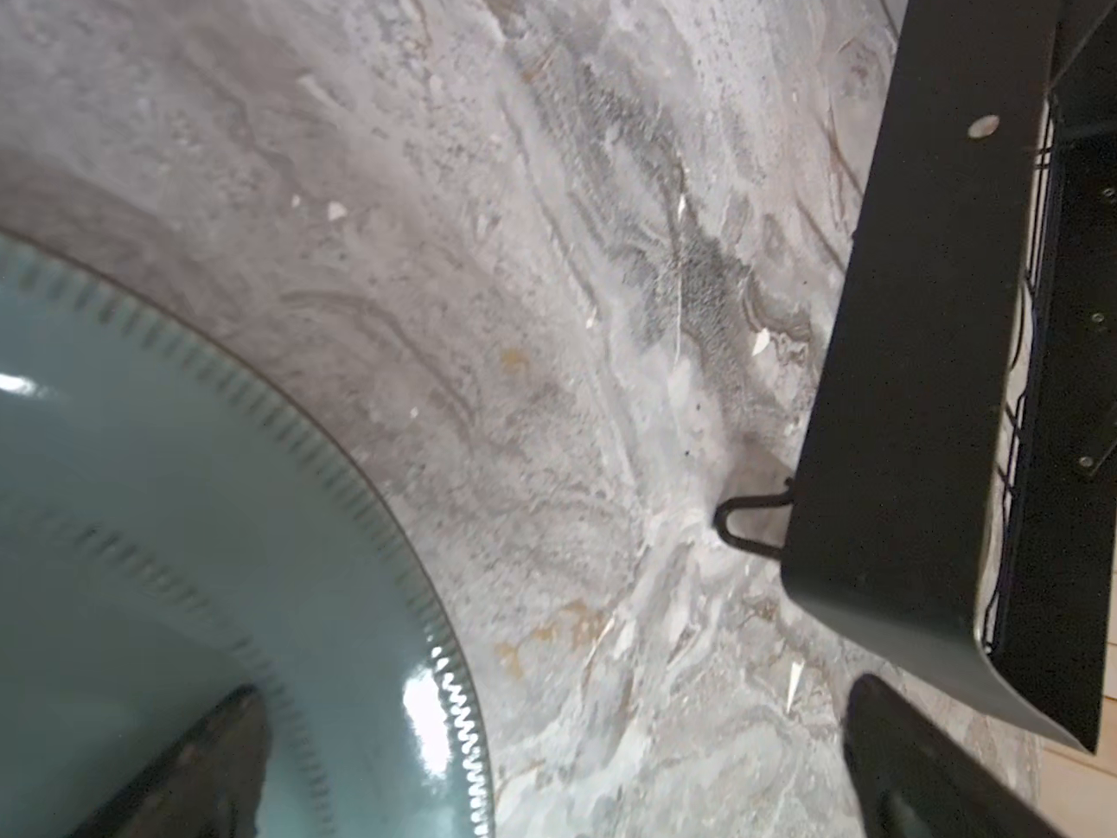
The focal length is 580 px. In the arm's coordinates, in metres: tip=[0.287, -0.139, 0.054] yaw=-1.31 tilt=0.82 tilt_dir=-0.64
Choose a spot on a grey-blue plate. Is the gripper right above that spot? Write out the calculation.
Grey-blue plate: at (10, 520)
Going straight down, the gripper lands at: (459, 659)
Error right in the image ≈ -0.065 m
Error up in the image ≈ 0.032 m
Image right, in the arm's axes = (cos(yaw), sin(yaw)) = (cos(-1.31), sin(-1.31)) = (0.258, -0.966)
Image up, in the arm's axes = (-sin(yaw), cos(yaw)) = (0.966, 0.258)
Move = error right · image right + error up · image up = -0.065 · (0.258, -0.966) + 0.032 · (0.966, 0.258) = (0.014, 0.071) m
Goal = tip + move = (0.287, -0.139) + (0.014, 0.071) = (0.301, -0.068) m
Distance to move = √(0.014² + 0.071²) = 0.072 m
Lined up (within 0.02 m)? 0.072 ≥ 0.02, so no
